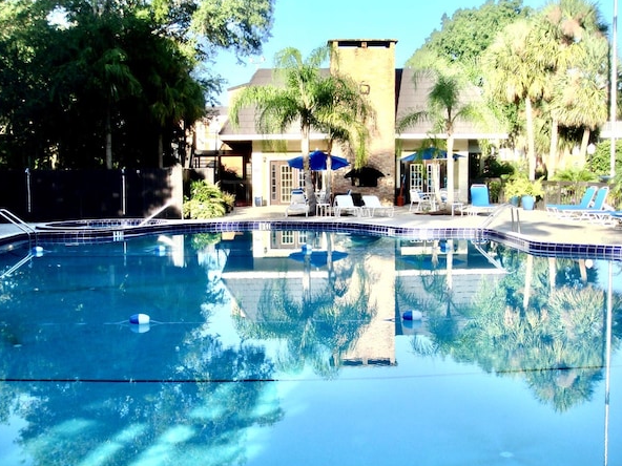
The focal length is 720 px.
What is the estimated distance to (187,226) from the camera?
18273 mm

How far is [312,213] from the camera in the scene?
809 inches

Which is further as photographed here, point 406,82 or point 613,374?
point 406,82

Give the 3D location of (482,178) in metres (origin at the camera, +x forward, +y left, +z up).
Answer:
(25.98, -6.17, 1.94)

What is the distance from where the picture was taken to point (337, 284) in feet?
33.9

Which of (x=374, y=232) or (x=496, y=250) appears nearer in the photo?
(x=496, y=250)

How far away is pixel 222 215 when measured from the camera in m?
20.4

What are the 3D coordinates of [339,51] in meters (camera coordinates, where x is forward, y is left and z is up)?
(24.10, -0.96, 6.04)

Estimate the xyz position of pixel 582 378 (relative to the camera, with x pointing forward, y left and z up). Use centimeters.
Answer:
(593, -223, -120)

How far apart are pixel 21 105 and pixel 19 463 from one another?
17.6 m

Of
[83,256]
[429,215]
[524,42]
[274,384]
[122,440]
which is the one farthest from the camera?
[524,42]

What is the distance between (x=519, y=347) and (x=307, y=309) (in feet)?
9.04

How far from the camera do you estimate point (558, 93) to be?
86.8ft

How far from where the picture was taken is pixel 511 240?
48.1 ft

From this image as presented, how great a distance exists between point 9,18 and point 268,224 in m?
11.0

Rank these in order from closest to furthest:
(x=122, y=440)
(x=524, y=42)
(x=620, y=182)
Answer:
(x=122, y=440), (x=620, y=182), (x=524, y=42)

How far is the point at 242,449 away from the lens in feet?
15.0

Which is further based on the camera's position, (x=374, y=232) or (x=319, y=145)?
(x=319, y=145)

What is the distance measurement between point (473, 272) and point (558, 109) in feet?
57.7

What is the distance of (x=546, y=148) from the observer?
32.8 meters

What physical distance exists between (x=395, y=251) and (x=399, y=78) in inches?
609

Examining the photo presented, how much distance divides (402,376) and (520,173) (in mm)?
20299

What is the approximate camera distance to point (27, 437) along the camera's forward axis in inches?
189
